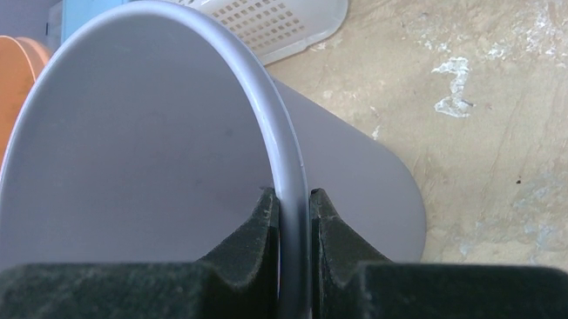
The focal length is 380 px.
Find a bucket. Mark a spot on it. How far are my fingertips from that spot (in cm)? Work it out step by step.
Where the fingertips would meet: at (295, 196), depth: about 15.0 cm
Bucket: at (160, 129), depth: about 25.3 cm
Ahead = object depth - fingertip depth = 25.3 - 15.0 = 10.3 cm
Right of the fingertips: about -9.2 cm
Down from the fingertips: about -3.4 cm
Total distance = sqrt(ahead^2 + right^2 + down^2) = sqrt(10.3^2 + (-9.2)^2 + (-3.4)^2) = 14.2 cm
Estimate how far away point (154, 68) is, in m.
0.22
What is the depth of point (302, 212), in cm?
11.5
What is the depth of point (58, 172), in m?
0.24
